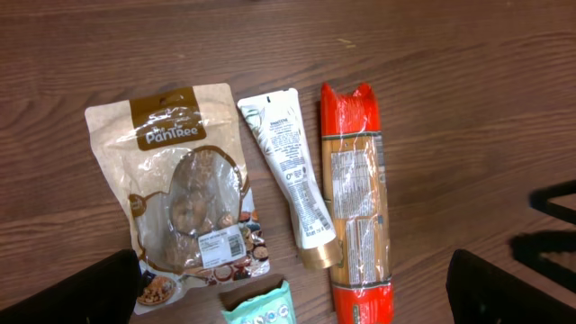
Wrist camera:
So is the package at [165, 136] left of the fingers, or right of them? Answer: Left!
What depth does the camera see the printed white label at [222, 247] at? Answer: 32.4 centimeters or so.
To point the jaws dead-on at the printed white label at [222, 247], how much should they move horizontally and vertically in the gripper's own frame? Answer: You'd move 7.4 centimeters to the left and 15.5 centimeters down.
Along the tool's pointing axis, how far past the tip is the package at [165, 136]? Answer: Roughly 21.9 centimeters.
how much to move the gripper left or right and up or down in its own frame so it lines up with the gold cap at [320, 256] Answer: Aligning the claw with the gold cap at [320, 256] in the end effector's frame takes 3.5 centimeters to the right and 16.1 centimeters down.
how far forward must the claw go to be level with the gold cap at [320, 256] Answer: Estimated 17.1 centimeters.
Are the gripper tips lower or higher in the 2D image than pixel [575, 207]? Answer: In the 2D image, the gripper tips appear lower than pixel [575, 207].
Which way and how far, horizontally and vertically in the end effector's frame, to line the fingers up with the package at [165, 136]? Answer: Aligning the claw with the package at [165, 136] in the gripper frame takes 13.2 centimeters to the left and 3.9 centimeters down.
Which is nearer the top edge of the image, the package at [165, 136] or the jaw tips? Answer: The package at [165, 136] is nearer the top of the image than the jaw tips.
